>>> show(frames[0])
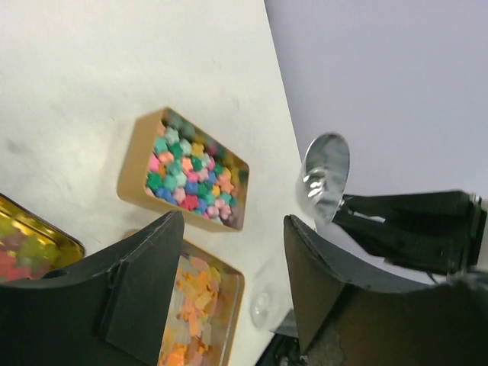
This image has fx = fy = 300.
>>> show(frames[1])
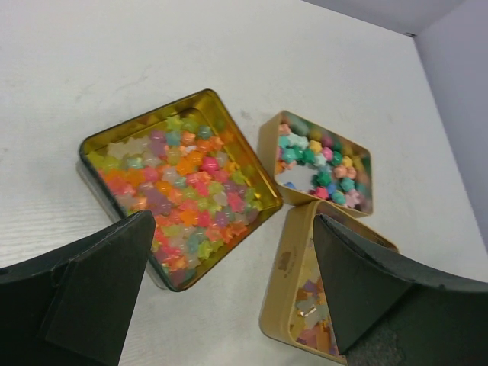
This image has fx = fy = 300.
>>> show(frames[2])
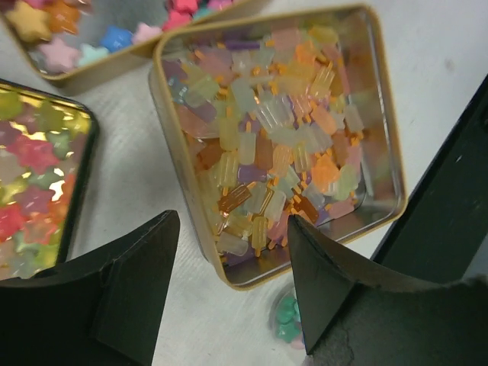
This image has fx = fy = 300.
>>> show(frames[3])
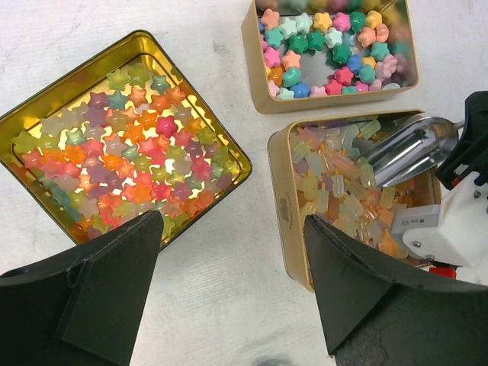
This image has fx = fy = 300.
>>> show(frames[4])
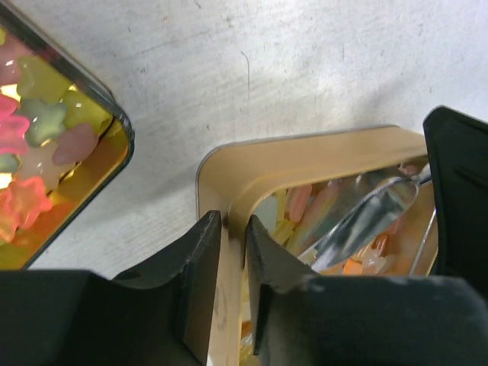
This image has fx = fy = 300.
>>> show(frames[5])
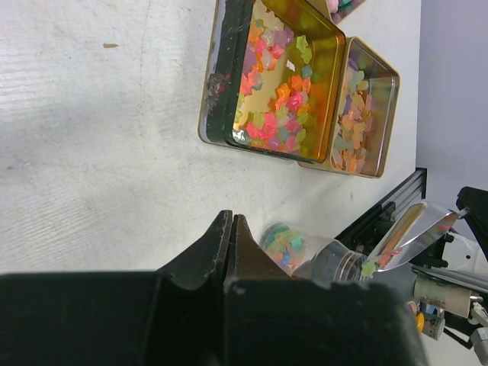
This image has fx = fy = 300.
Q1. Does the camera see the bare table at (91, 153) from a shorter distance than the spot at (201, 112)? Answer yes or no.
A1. Yes

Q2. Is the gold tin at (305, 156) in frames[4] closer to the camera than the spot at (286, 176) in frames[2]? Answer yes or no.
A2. Yes

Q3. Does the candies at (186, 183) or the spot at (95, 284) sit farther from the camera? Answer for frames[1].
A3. The candies at (186, 183)

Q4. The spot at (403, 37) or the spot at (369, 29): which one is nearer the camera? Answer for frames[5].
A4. The spot at (369, 29)

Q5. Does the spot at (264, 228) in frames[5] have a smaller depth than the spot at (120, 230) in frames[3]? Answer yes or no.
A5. No

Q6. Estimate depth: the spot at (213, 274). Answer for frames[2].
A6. Approximately 266 mm

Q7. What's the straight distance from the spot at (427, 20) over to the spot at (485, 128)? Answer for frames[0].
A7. Approximately 247 mm

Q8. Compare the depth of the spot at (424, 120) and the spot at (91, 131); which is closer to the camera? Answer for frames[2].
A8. The spot at (91, 131)

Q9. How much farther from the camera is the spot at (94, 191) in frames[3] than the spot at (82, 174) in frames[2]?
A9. 117 mm

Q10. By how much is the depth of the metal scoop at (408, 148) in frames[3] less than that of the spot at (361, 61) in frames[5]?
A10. 157 mm

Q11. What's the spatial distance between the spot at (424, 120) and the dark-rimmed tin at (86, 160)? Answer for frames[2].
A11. Approximately 352 mm

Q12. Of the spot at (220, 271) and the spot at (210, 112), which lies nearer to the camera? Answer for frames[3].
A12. The spot at (210, 112)

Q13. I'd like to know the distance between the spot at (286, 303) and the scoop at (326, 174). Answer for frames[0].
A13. Approximately 476 mm

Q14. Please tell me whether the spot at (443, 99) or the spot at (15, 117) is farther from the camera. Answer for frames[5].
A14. The spot at (443, 99)

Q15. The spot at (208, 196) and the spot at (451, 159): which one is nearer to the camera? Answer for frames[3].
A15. The spot at (451, 159)

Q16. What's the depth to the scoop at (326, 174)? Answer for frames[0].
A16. Approximately 247 mm

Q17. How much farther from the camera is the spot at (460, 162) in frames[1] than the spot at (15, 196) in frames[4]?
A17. 644 mm

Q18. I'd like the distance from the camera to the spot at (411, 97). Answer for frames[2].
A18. Approximately 332 mm

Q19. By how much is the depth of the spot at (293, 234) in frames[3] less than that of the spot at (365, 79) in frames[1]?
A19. 318 mm

